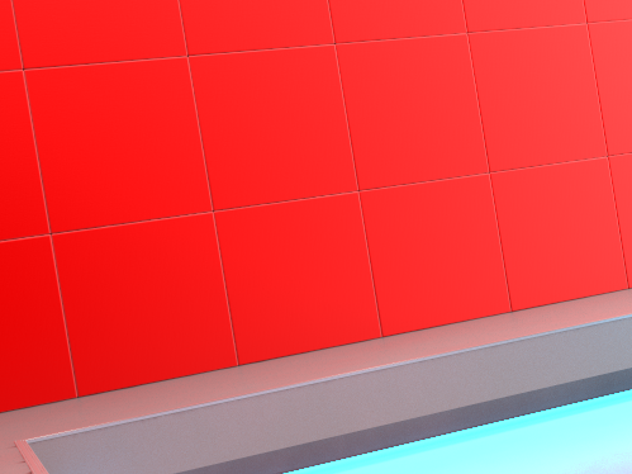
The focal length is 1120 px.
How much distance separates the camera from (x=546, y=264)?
3.99 meters

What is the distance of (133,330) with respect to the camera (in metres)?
3.53

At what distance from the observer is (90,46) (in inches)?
139

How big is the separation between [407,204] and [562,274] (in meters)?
0.65

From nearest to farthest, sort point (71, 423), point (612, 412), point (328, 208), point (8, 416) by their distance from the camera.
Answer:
1. point (71, 423)
2. point (612, 412)
3. point (8, 416)
4. point (328, 208)

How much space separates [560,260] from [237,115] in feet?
4.18

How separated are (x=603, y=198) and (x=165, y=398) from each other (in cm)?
188

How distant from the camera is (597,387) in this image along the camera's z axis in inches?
132

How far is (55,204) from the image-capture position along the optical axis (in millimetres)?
3480

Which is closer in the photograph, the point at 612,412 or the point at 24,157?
the point at 612,412

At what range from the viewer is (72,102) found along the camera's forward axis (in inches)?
138

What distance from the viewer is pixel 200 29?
365 centimetres

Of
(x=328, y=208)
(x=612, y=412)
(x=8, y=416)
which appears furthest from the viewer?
(x=328, y=208)

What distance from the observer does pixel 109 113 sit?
11.6ft

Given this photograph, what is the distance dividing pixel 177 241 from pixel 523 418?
121 centimetres

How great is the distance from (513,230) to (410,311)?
490mm

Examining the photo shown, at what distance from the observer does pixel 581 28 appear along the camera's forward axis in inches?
161

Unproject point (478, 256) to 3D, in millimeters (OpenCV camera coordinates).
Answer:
(569, 69, 3907)

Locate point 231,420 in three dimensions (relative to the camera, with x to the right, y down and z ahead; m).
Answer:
(-0.21, 0.45, 2.79)

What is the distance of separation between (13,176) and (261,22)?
3.05 feet

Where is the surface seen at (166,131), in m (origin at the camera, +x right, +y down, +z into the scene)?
(-0.47, -0.33, 3.60)

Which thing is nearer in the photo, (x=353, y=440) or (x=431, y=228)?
(x=353, y=440)

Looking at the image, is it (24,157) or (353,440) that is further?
(24,157)
